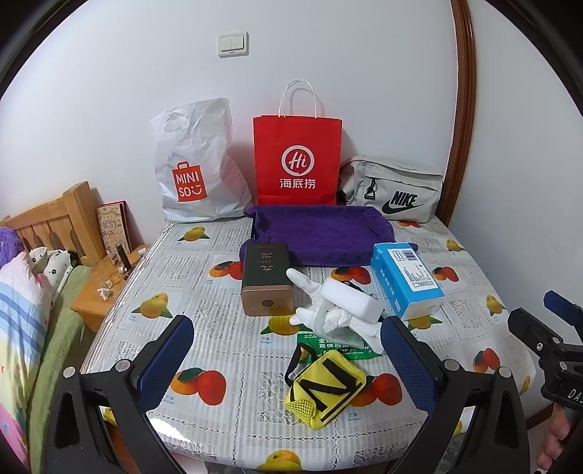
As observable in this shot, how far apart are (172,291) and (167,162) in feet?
1.06

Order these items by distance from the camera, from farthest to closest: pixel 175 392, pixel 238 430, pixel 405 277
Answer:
pixel 405 277 → pixel 175 392 → pixel 238 430

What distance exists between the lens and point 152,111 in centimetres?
52.5

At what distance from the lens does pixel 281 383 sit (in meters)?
0.27

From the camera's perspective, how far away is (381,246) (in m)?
0.42

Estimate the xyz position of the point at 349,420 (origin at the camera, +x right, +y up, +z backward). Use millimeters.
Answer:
(79, -215, -222)

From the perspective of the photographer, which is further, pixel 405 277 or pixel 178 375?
pixel 405 277

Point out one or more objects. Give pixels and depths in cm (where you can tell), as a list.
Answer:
- red paper bag (297,156): 54.7 cm
- green packet (328,344): 30.2 cm
- bed (25,309)
- wooden nightstand (91,298)
- grey Nike bag (395,189): 58.1 cm
- white block (351,299): 27.0 cm

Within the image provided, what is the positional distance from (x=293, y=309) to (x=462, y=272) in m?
0.45

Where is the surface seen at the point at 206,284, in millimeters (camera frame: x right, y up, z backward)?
(-157, -61, -412)

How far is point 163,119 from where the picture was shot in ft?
1.33

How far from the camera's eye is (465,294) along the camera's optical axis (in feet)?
1.27

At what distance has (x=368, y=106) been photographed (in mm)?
563

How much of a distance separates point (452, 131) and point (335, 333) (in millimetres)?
848

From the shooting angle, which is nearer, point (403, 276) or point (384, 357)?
point (384, 357)

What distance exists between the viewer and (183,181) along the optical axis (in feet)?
1.62

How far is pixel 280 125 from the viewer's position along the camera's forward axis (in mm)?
499

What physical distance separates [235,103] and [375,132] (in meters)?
0.45
